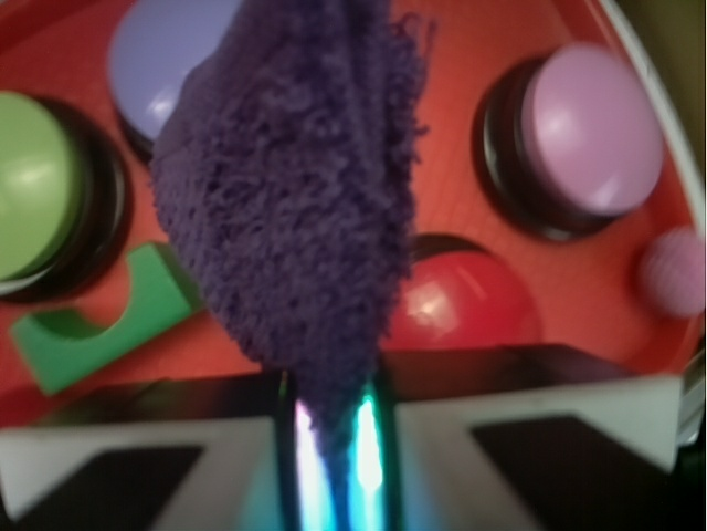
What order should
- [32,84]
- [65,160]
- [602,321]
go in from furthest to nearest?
[602,321], [32,84], [65,160]

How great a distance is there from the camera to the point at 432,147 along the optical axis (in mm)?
168

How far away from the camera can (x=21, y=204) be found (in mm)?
116

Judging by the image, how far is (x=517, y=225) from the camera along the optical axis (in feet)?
0.557

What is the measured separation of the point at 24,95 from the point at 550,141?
0.222 metres

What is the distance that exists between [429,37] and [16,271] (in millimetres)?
199

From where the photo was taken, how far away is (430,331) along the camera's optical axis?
134 millimetres

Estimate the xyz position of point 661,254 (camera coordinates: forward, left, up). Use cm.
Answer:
(15.7, -15.1, 0.7)

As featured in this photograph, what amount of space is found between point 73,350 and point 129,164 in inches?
3.07

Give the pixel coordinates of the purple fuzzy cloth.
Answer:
(294, 210)

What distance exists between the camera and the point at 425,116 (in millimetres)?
168

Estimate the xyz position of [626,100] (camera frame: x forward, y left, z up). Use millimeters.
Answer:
(138, -120, 70)

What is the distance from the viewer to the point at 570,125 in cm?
13.4

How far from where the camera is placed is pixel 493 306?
0.452ft

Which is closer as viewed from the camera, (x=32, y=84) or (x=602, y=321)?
(x=32, y=84)

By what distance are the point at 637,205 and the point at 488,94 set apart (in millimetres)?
78

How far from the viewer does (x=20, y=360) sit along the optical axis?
0.461 ft
